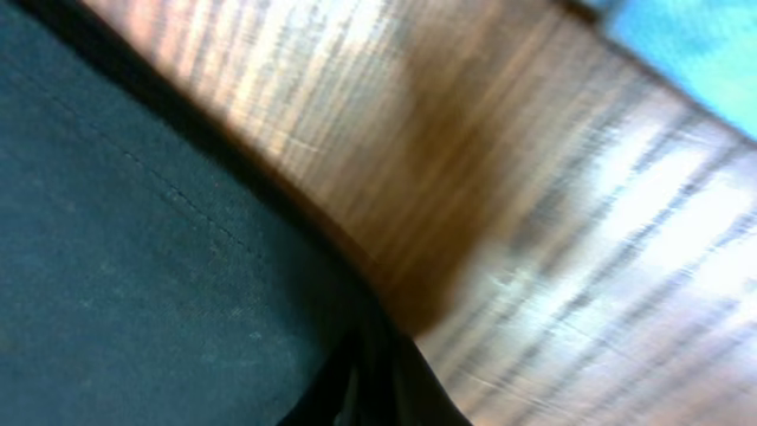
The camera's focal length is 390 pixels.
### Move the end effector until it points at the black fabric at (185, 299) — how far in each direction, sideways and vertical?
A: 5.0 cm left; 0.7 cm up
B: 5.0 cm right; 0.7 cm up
A

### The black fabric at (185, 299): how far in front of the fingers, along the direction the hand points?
1.0 cm

